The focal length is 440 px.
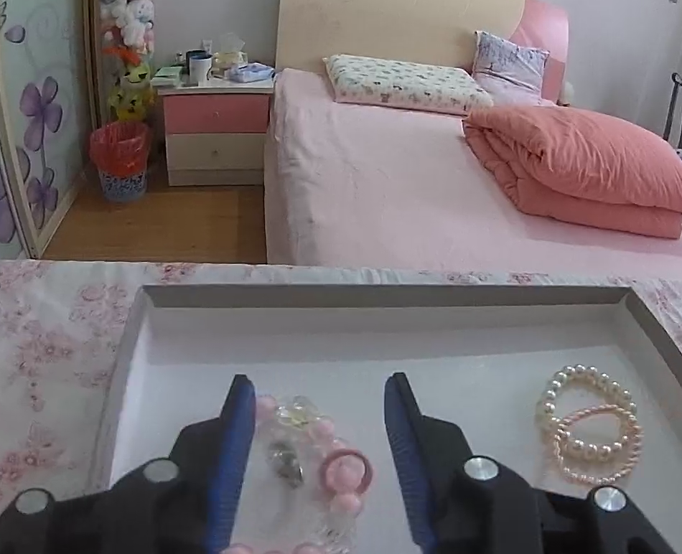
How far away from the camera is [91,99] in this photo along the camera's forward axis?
1.74 meters

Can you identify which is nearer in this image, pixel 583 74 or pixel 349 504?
pixel 349 504

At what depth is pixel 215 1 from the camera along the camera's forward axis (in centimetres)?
164.7

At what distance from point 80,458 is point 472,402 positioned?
0.657ft

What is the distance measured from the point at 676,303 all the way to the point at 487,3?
6.546 feet

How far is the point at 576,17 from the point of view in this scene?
188.0cm

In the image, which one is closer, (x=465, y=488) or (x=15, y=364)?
(x=465, y=488)

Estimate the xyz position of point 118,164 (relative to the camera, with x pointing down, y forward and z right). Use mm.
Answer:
(-458, 1581, -897)

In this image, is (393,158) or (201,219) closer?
(393,158)

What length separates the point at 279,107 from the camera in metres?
1.55

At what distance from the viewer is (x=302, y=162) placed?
114.6 centimetres

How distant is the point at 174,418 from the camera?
19.1 centimetres

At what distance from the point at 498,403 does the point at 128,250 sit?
4.906 feet

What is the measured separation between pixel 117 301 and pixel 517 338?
25.1cm

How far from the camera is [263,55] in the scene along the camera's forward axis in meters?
1.85

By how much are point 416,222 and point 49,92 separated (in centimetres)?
145.2

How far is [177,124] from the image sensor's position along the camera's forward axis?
5.420 feet

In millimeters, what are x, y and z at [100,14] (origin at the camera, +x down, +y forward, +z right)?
(-1126, 1427, -1010)

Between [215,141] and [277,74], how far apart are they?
40.9cm

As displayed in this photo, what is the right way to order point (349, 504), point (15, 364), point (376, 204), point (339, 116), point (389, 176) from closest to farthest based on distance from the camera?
point (349, 504) < point (15, 364) < point (376, 204) < point (389, 176) < point (339, 116)

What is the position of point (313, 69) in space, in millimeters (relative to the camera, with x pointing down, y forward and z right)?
(-948, 1853, -118)

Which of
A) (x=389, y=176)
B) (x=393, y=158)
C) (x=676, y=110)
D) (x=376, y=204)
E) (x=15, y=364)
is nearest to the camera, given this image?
(x=15, y=364)

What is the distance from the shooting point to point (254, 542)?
0.15 meters
